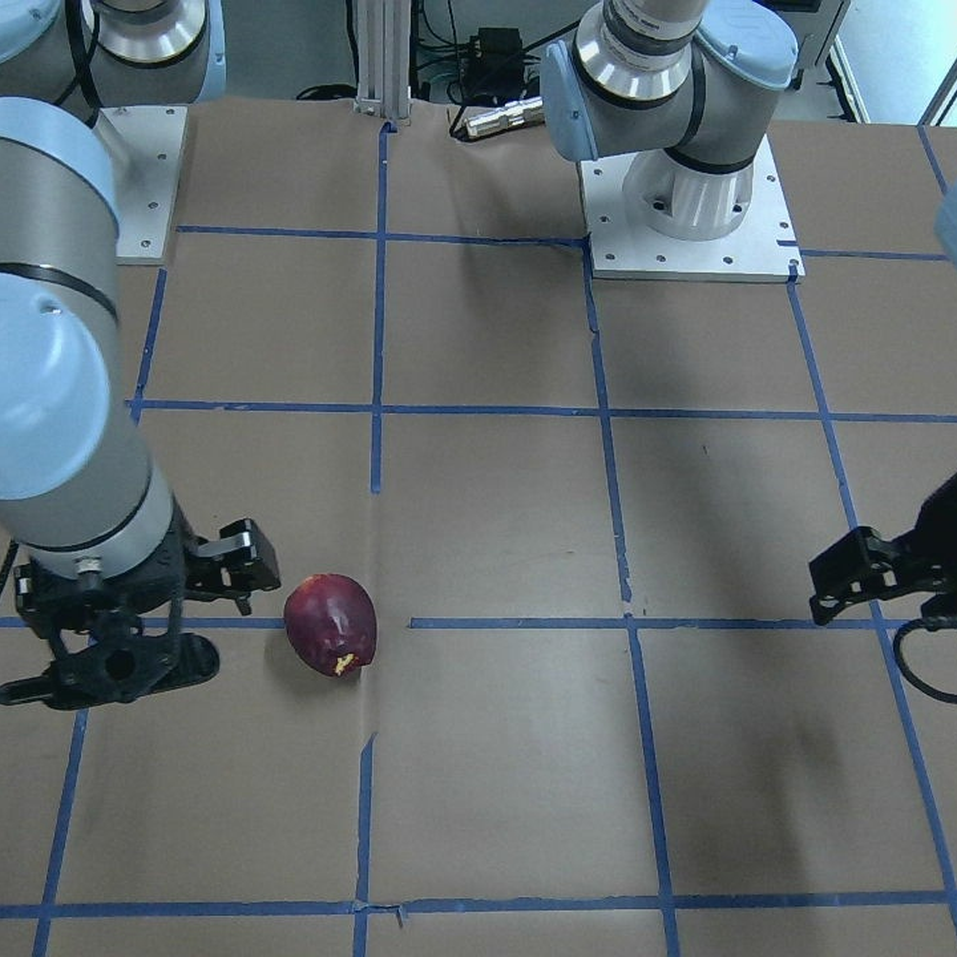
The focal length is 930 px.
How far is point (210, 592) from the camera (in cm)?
56.8
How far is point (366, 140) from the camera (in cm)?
116.3
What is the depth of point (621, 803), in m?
0.778
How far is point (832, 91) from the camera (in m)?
2.257
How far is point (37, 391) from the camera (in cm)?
33.6
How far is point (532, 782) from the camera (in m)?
0.790
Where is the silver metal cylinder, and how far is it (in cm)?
(509, 114), 117.3 cm
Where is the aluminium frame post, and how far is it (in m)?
(383, 75), 1.145 m
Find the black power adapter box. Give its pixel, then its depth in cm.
(495, 61), 224.2 cm
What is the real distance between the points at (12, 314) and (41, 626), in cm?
27.5
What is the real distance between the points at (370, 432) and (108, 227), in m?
0.537
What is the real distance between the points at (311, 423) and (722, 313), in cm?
48.4
